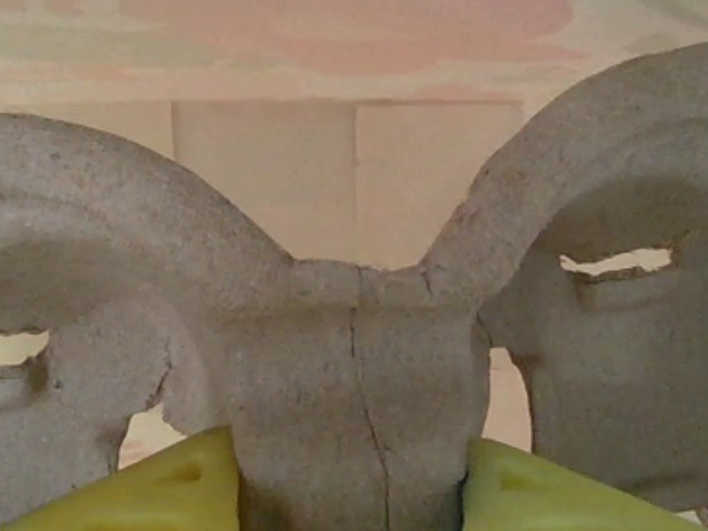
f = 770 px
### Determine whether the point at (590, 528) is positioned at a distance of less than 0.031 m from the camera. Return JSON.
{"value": false}

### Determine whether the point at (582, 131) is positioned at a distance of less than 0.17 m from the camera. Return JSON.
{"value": true}

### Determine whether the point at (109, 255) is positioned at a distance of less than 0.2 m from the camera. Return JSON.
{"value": true}

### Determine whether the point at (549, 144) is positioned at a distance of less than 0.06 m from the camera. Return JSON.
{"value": false}

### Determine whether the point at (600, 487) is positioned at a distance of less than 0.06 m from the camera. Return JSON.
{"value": false}

